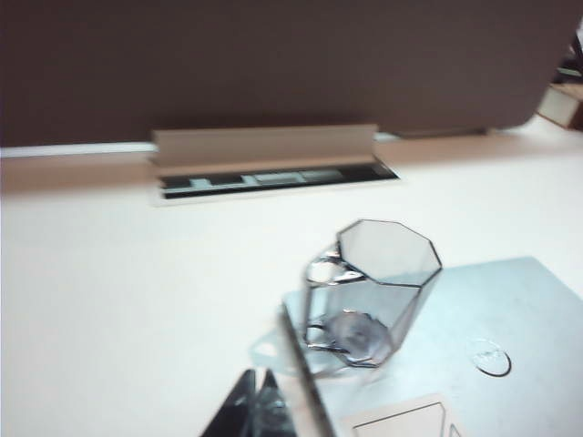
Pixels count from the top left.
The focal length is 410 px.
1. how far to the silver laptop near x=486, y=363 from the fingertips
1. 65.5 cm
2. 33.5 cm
2. 33.5 cm
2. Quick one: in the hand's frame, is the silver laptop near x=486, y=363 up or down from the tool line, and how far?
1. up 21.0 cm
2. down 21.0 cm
2. down 21.0 cm
